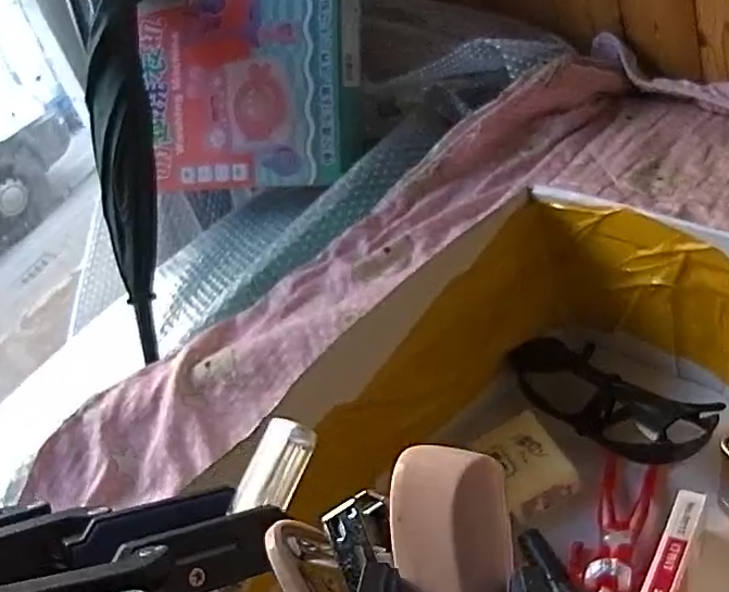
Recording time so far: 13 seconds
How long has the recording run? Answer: The recording has run for 13 seconds.
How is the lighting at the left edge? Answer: Bright daylight overexposes parts of the left edge.
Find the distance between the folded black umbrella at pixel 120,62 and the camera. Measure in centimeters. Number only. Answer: 68
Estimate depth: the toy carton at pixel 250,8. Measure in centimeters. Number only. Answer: 72
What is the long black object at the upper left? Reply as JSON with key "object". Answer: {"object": "umbrella"}
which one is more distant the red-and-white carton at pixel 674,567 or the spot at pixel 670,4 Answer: spot at pixel 670,4
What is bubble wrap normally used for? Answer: Protecting items in packaging
